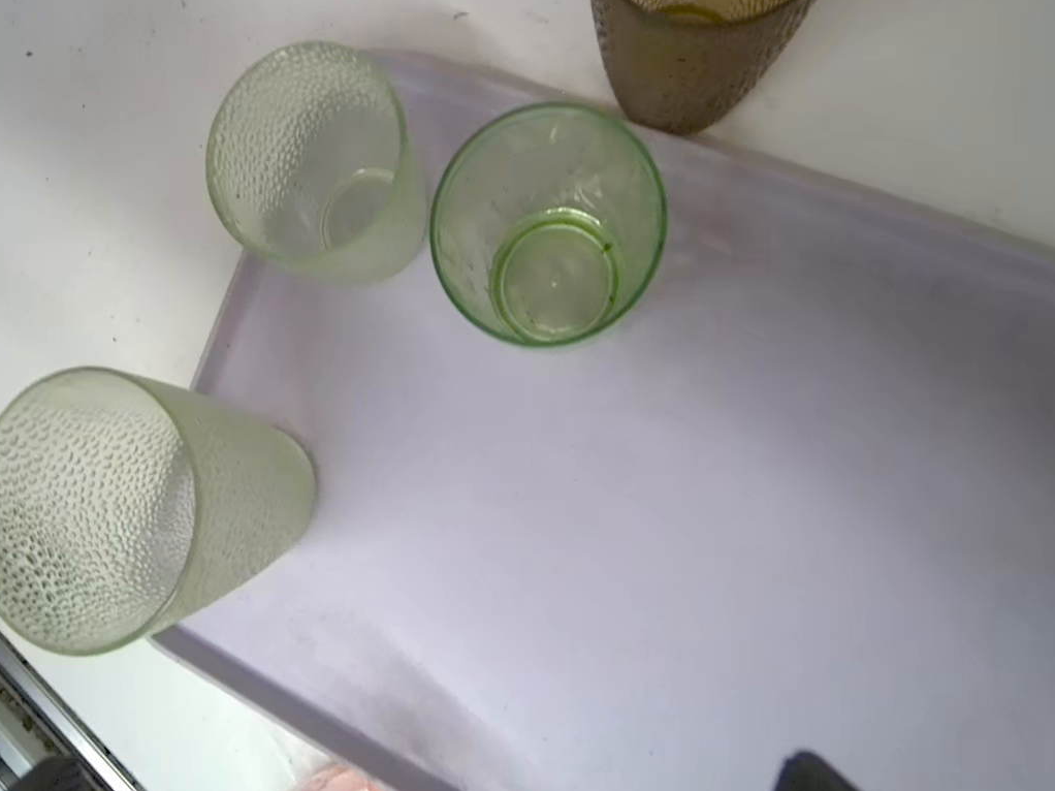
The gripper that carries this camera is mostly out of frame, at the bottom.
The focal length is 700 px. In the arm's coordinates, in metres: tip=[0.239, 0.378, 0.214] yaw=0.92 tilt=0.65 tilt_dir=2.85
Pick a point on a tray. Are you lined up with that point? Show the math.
Tray: at (782, 533)
Spot straight below the gripper: (548, 590)
Error right in the picture ≈ 0.089 m
Error up in the picture ≈ 0.022 m
Picture right, in the arm's axes = (cos(yaw), sin(yaw)) = (cos(0.92), sin(0.92)) = (0.606, 0.796)
Picture up, in the arm's axes = (-sin(yaw), cos(yaw)) = (-0.796, 0.606)
Move = error right · picture right + error up · picture up = 0.089 · (0.606, 0.796) + 0.022 · (-0.796, 0.606) = (0.036, 0.084) m
Target = tip + move = (0.239, 0.378) + (0.036, 0.084) = (0.275, 0.462) m
Distance to move = √(0.036² + 0.084²) = 0.091 m
Lined up (within 0.02 m)? 0.091 ≥ 0.02, so no
